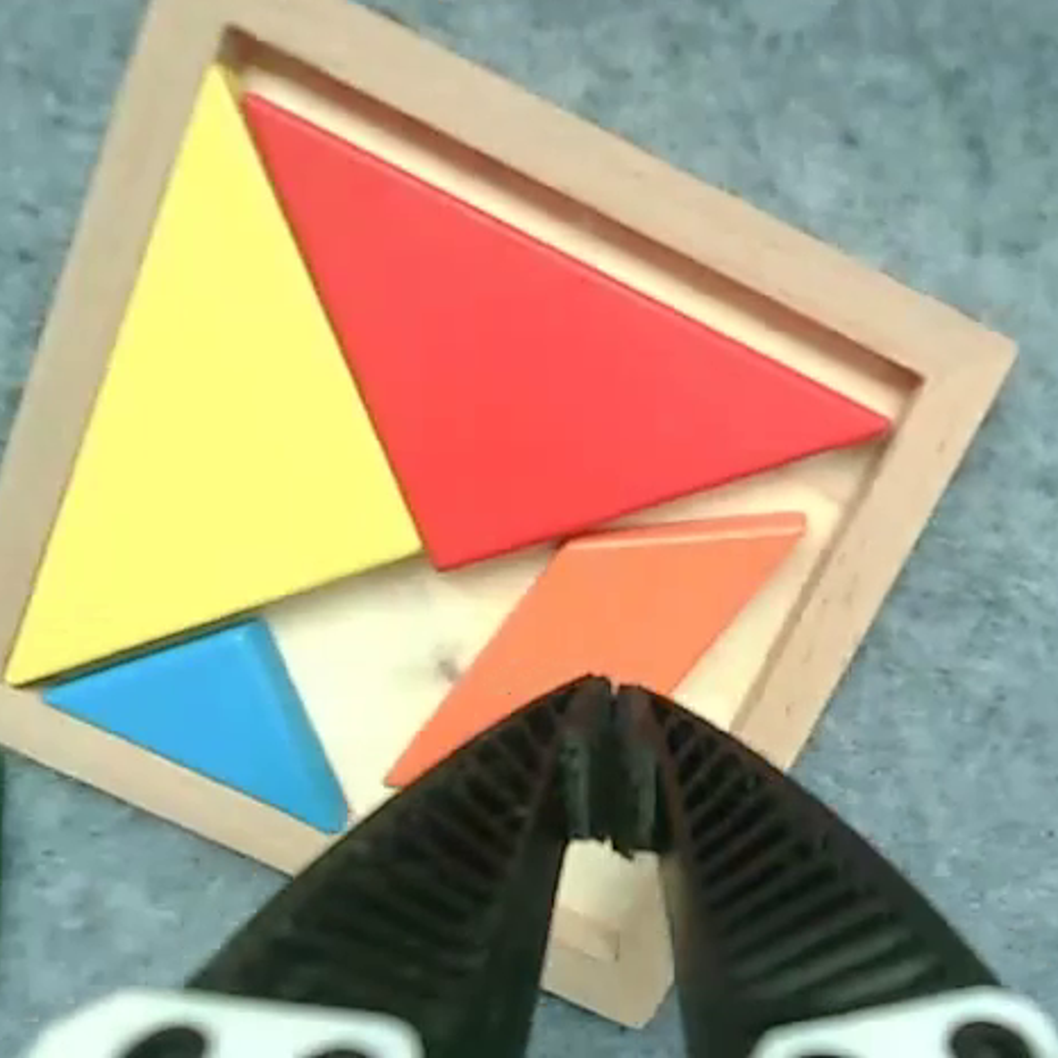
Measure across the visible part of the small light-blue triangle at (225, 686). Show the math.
Physical size ~ 2.4 cm
Opposite edges: (189, 767), (256, 621)
Apparent size = sqrt((256 - 189)**2 + (767 - 621)**2) = 161 px
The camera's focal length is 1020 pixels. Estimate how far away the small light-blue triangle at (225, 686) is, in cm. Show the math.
Depth = focal length * physical size / apparent size = 1020 * 2.4 / 161 = 15.2 cm
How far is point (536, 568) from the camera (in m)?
0.152
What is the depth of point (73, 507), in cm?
14.5
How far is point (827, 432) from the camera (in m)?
0.138
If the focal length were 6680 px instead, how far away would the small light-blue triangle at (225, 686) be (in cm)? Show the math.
Depth = focal length * physical size / apparent size = 6680 * 2.4 / 161 = 99.6 cm
